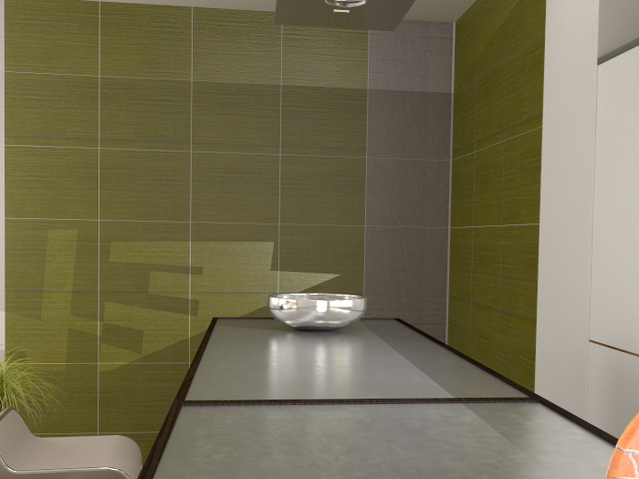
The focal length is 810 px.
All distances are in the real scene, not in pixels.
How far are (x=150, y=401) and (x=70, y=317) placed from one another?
677 millimetres

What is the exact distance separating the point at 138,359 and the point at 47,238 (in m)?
0.87

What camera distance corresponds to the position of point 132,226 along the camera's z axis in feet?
15.8

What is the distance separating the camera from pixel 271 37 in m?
4.89

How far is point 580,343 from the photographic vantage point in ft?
9.71

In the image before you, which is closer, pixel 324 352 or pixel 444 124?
pixel 324 352

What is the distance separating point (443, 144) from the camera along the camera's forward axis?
16.3ft

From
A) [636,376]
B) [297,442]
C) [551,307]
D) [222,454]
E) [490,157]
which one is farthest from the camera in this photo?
[490,157]

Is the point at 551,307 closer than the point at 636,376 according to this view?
No

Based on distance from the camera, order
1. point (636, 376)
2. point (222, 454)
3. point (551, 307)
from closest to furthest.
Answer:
point (222, 454) < point (636, 376) < point (551, 307)

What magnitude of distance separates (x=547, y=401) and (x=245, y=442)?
0.58m

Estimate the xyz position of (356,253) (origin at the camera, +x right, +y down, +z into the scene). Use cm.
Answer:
(23, 8, 494)

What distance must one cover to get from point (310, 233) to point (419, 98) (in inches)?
41.7

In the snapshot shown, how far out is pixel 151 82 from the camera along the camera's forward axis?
4.83 m

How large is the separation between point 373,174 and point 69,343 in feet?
6.73

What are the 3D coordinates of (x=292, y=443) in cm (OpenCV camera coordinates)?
(-4, 29, 113)

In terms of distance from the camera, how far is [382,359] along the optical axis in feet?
6.35

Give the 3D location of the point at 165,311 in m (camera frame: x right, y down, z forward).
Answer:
(-0.91, 0.43, 4.84)

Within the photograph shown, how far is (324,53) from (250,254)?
1282 millimetres

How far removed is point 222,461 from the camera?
1.04 meters

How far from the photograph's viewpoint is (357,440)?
1.15m

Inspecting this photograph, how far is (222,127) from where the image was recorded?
16.0ft

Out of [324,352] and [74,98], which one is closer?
[324,352]
